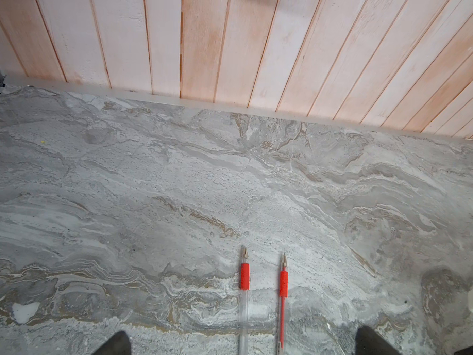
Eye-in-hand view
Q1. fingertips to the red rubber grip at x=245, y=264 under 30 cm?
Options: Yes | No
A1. Yes

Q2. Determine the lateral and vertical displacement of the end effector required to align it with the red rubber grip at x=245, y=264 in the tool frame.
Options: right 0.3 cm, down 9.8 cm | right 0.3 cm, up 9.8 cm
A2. right 0.3 cm, down 9.8 cm

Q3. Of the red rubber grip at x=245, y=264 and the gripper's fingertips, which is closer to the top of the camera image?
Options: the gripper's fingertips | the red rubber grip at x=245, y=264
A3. the red rubber grip at x=245, y=264

